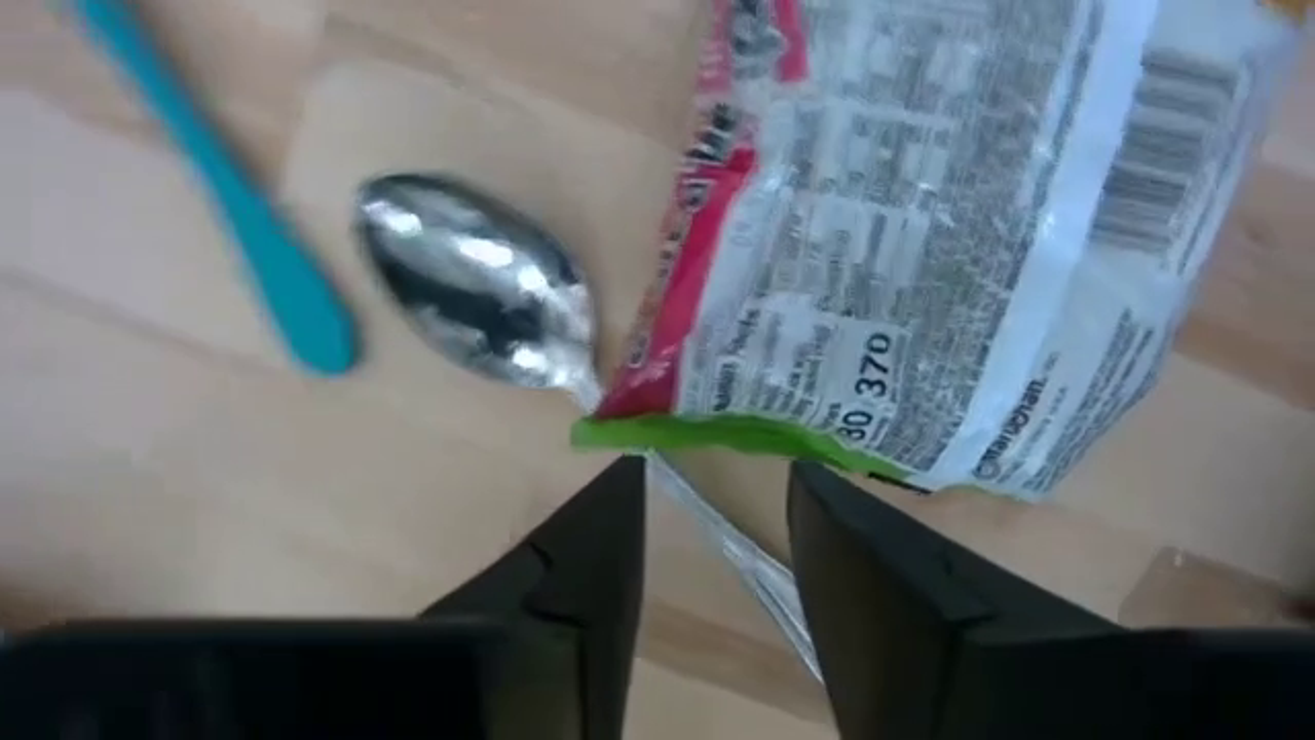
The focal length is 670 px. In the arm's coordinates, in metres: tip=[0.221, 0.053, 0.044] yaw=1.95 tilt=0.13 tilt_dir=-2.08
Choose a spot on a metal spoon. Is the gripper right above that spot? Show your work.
Metal spoon: at (481, 276)
Going straight down, the gripper lands at: (721, 426)
Error right in the image ≈ -0.053 m
Error up in the image ≈ 0.029 m
Image right, in the arm's axes = (cos(yaw), sin(yaw)) = (cos(1.95), sin(1.95)) = (-0.370, 0.929)
Image up, in the arm's axes = (-sin(yaw), cos(yaw)) = (-0.929, -0.370)
Move = error right · image right + error up · image up = -0.053 · (-0.370, 0.929) + 0.029 · (-0.929, -0.370) = (-0.007, -0.060) m
Target = tip + move = (0.221, 0.053) + (-0.007, -0.060) = (0.214, -0.007) m
Distance to move = √((-0.007)² + (-0.060)²) = 0.060 m
Lined up (within 0.02 m)? 0.060 ≥ 0.02, so no
